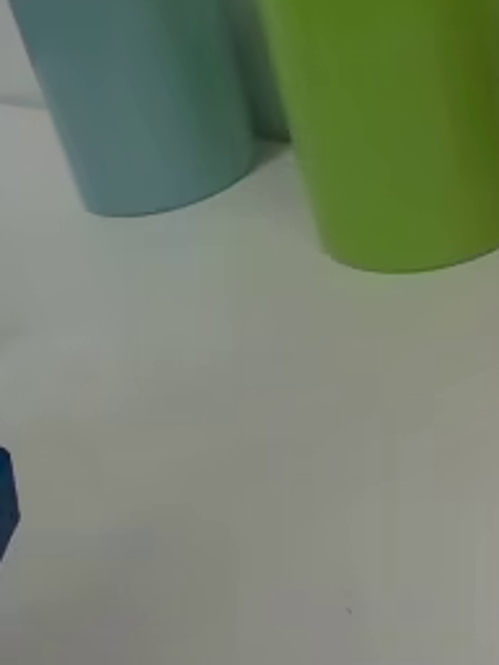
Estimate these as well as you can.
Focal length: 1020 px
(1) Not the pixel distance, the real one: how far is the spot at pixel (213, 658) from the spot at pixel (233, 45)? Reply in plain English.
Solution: The direct distance between the spot at pixel (213, 658) and the spot at pixel (233, 45) works out to 20.4 inches.
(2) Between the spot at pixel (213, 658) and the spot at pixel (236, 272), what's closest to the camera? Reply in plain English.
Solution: Of the spot at pixel (213, 658) and the spot at pixel (236, 272), the camera is closer to the spot at pixel (213, 658).
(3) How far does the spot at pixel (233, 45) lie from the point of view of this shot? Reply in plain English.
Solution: In camera coordinates, the spot at pixel (233, 45) has a depth of 31.6 inches.
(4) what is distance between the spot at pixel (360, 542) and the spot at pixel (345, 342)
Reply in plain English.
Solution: Going straight from the spot at pixel (360, 542) to the spot at pixel (345, 342) covers 5.9 inches.
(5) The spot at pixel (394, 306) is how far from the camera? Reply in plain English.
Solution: The estimated depth of the spot at pixel (394, 306) from the camera is 23.5 inches.
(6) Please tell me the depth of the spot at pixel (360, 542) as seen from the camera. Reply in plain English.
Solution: The spot at pixel (360, 542) sits 17.9 inches from the camera.
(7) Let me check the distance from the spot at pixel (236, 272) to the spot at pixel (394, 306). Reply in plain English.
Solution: The estimated distance from the spot at pixel (394, 306) to the spot at pixel (236, 272) is 4.9 inches.
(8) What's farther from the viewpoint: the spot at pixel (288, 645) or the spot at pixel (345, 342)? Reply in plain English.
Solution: Checking the spot at pixel (288, 645) against the spot at pixel (345, 342), the farther from the camera turns out to be the spot at pixel (345, 342).
